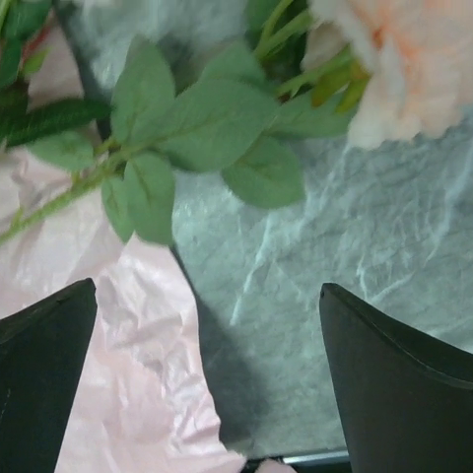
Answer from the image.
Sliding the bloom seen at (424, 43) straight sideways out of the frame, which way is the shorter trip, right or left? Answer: right
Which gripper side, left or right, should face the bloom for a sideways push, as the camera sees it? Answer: right
